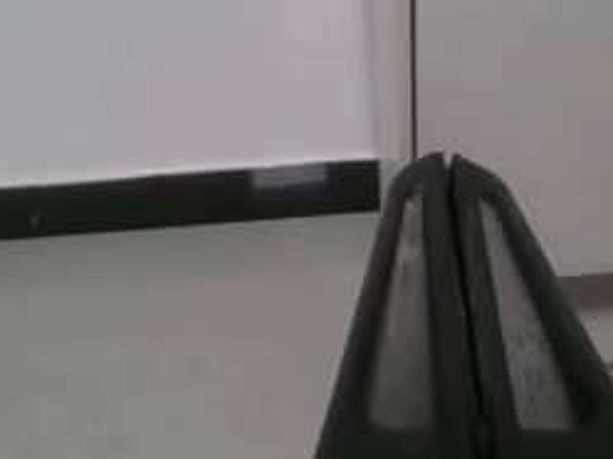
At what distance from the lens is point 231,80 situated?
77.7 cm

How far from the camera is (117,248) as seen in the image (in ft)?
2.814

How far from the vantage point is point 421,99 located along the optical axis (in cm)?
50.9

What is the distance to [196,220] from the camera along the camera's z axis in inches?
34.25

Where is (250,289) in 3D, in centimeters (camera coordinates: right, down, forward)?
(-5.4, 5.9, 81.0)

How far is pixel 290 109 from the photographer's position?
80.1 centimetres

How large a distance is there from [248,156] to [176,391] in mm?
244

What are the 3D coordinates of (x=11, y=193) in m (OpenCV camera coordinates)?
(-0.296, -0.037, 0.843)

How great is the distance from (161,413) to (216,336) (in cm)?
8.9

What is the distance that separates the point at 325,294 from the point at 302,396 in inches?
4.49

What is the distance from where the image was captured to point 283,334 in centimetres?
77.1

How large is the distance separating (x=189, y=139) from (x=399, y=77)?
0.361m

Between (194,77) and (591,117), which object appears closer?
(591,117)

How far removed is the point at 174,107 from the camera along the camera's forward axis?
2.609ft

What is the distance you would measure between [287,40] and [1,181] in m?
0.327

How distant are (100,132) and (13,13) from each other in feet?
0.443

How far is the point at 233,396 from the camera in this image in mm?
730

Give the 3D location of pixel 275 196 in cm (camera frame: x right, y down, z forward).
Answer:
(-3.2, -3.6, 85.5)

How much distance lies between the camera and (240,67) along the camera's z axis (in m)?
0.770
